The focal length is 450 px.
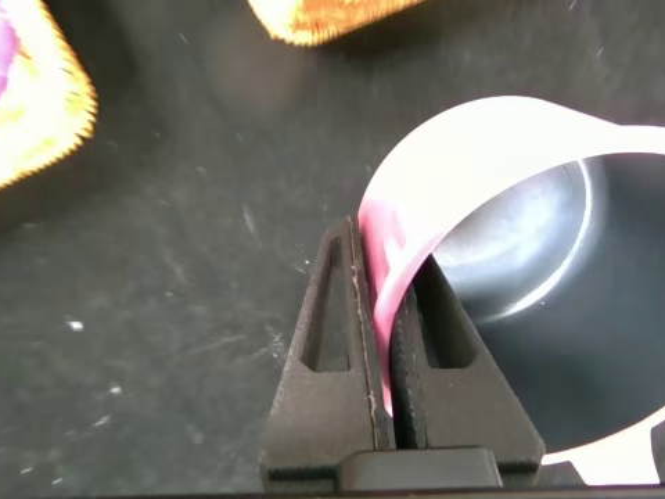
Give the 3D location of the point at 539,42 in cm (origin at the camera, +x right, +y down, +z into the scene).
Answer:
(12.6, -12.6, 27.1)

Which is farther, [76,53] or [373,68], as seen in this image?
[373,68]

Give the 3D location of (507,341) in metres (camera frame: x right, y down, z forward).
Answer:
(0.060, 0.031, 0.153)

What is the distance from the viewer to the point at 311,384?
0.255ft

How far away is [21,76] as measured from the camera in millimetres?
131

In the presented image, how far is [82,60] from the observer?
0.614ft

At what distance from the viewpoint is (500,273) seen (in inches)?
5.94

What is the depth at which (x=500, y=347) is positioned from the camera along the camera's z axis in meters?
0.152

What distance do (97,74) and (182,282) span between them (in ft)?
0.323

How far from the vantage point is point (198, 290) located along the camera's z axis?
8.61 inches

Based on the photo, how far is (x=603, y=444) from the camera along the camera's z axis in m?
0.118

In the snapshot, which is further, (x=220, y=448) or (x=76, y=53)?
(x=220, y=448)

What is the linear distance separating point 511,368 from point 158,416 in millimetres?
168

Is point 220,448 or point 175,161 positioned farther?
point 220,448

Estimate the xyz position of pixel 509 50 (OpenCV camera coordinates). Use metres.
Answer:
(0.105, -0.118, 0.264)

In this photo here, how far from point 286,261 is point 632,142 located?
173 mm

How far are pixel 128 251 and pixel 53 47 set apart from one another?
0.317 feet

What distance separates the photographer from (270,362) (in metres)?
0.237

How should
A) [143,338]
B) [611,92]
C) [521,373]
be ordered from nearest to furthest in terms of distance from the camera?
[521,373] < [143,338] < [611,92]

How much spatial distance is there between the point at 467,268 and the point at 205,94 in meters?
0.141

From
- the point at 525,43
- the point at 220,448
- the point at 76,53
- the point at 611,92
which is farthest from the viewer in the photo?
the point at 611,92

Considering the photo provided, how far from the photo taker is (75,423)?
0.677 ft

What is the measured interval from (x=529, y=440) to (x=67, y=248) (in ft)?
0.647
